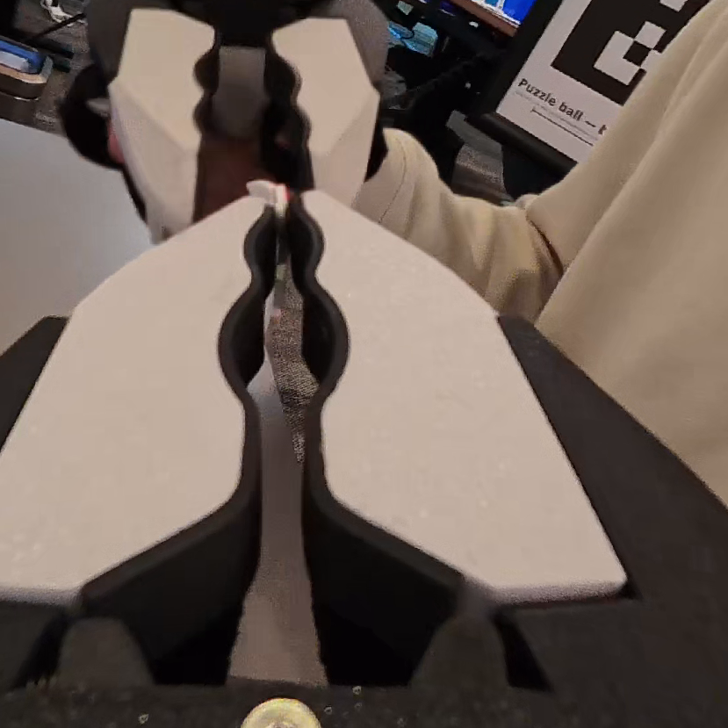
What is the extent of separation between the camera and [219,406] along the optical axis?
0.267 ft

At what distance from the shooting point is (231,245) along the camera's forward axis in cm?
10.5

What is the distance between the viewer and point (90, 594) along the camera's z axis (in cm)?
6.4

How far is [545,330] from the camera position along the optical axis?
408 millimetres

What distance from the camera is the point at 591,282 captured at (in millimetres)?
391

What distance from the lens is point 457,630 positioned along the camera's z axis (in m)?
0.06
